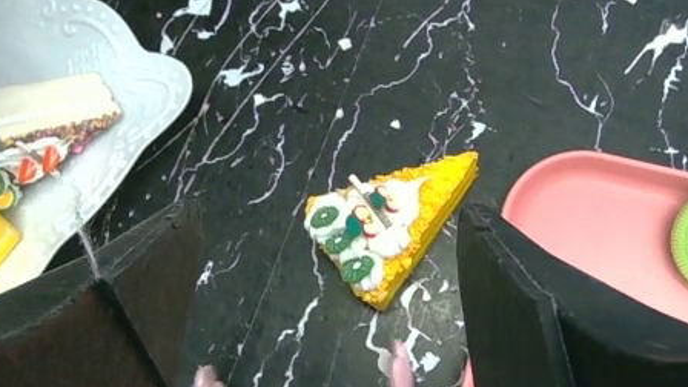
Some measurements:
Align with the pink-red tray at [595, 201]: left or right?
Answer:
Right, no doubt.
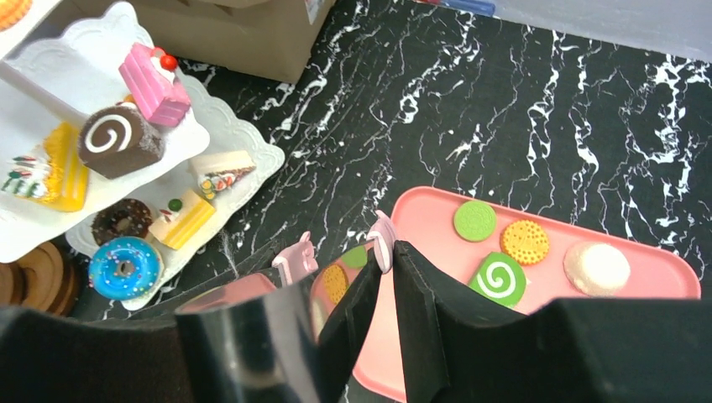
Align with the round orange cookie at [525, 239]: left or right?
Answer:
Right, no doubt.
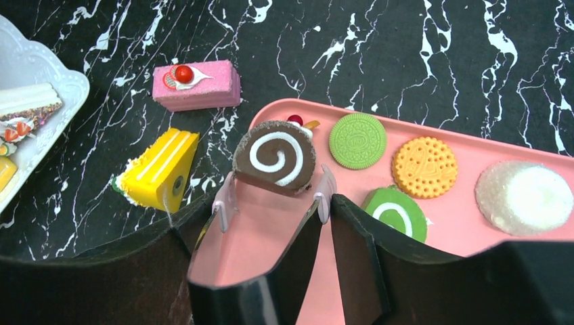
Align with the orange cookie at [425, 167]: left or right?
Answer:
Right, no doubt.
